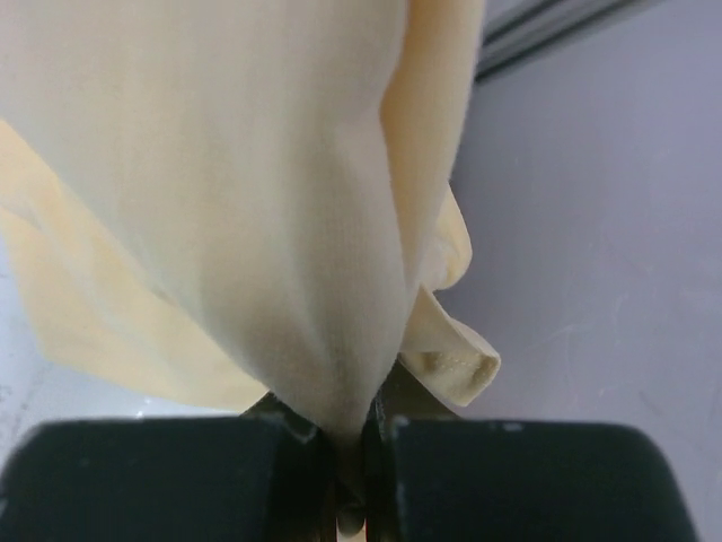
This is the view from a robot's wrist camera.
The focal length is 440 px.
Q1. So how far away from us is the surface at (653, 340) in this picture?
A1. 8.1 in or so.

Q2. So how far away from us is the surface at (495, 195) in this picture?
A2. 12.8 in or so.

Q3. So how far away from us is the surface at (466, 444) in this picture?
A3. 1.3 in or so.

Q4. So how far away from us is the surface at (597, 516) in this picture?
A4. 1.2 in or so.

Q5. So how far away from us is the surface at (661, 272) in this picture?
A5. 8.2 in or so.

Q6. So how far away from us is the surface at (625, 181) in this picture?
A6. 9.2 in or so.

